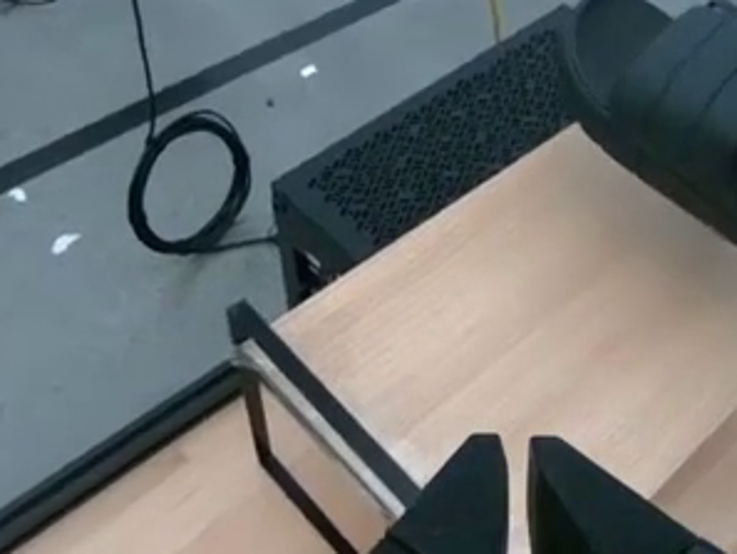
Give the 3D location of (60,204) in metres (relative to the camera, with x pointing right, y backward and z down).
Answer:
(-0.650, -1.802, -0.150)

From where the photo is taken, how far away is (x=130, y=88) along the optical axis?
2020 mm

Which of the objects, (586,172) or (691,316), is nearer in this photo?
(691,316)

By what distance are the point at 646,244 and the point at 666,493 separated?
18.3 cm

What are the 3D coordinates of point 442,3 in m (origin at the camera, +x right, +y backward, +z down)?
(0.212, -2.260, -0.749)

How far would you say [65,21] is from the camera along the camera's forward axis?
2.158 meters

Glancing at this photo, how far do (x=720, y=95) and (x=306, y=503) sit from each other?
0.346 meters

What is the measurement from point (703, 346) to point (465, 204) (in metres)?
0.159

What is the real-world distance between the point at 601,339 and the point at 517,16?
1.981 metres

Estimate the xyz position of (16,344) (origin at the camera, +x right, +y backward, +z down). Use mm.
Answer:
(-665, -1594, 131)

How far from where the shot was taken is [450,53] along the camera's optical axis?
2.133 meters

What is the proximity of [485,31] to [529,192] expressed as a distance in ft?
5.996

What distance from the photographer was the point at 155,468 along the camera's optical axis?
53.6 centimetres

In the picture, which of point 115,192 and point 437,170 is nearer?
point 437,170

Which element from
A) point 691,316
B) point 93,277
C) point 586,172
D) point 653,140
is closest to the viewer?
point 653,140

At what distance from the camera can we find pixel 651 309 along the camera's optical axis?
43.6 centimetres

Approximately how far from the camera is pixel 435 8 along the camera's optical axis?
2.244 metres

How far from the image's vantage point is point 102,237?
1.748 meters

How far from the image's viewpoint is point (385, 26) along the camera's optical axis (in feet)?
7.199

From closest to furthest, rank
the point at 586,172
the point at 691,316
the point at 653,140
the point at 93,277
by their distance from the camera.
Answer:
1. the point at 653,140
2. the point at 691,316
3. the point at 586,172
4. the point at 93,277

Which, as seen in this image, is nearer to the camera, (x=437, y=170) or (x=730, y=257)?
(x=730, y=257)

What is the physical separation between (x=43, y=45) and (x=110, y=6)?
21.2cm

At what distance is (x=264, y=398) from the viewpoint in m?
0.481
